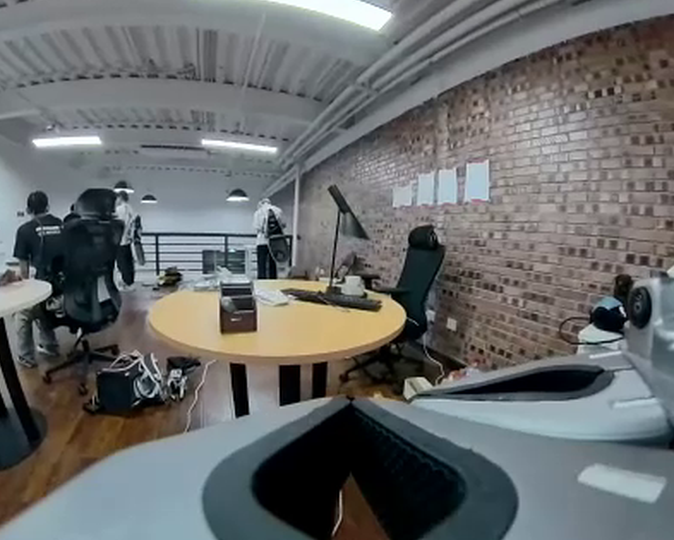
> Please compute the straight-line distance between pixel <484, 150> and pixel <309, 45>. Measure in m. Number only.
1.74
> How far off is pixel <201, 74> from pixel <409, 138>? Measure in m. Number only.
2.74
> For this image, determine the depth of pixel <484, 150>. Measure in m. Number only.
1.70
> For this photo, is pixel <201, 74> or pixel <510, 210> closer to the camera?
pixel <510, 210>
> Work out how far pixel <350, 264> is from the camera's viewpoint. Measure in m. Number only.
3.33
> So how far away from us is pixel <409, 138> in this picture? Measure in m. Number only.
2.48
